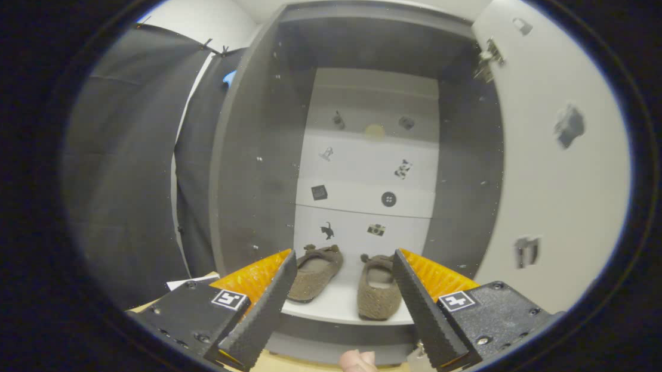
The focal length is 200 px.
- Between the surface at <384, 191> and the shoe cabinet seen at <266, 140>, what's the distance? [metres] Reply in plain English.
- I'd say 0.301 m.
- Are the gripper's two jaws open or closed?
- Open
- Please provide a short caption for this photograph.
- Gripper approaching a pair of brown slippers
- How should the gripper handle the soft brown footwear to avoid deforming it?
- Grasp it gently, with light pressure.
- From where this photo was taken, how far away is the surface at <284, 158>? [metres] Reply in plain English.
- Roughly 0.389 m.
- Which one is less deep in the scene, the surface at <450, 249> or the surface at <361, 74>? Reply in plain English.
- The surface at <450, 249>.
